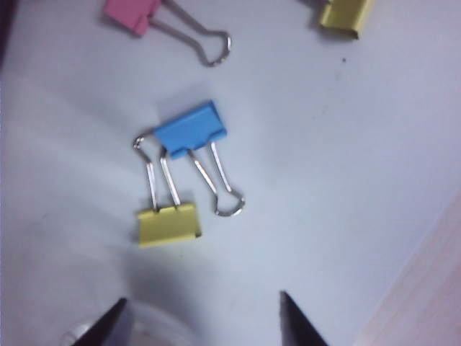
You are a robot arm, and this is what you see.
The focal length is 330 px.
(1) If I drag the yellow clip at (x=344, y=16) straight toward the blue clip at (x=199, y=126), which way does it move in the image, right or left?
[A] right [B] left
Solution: B
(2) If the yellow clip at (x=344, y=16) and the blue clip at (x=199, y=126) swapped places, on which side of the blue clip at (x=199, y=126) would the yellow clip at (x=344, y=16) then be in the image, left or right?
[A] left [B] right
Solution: A
